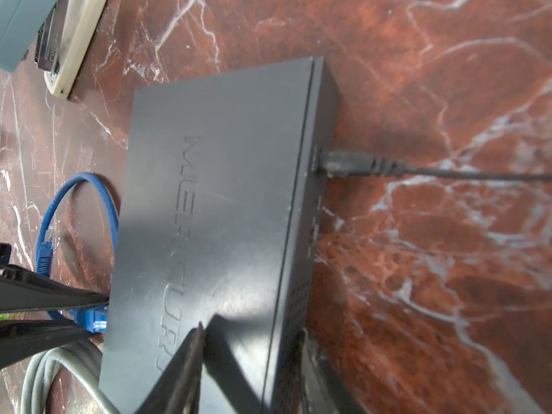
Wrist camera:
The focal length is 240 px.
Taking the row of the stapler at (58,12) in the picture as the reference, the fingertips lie below it.
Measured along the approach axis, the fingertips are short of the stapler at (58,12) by 184 millimetres.
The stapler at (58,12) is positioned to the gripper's left.
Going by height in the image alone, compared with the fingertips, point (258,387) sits lower.
